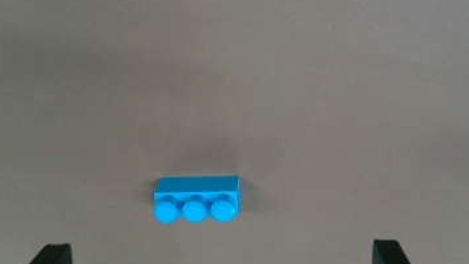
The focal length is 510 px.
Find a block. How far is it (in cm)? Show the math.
Pixel: (199, 198)
Edges: (154, 201), (240, 198)
Size in the image = √((240 − 154)² + (201 − 198)²) = 86 px
Physical size ≈ 9.6 cm
Distance from the camera = focal length × physical size / size in the image = 510 × 9.6 / 86 = 56.9 cm
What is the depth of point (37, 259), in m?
0.15
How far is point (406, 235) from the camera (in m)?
0.62
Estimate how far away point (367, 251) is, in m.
0.63
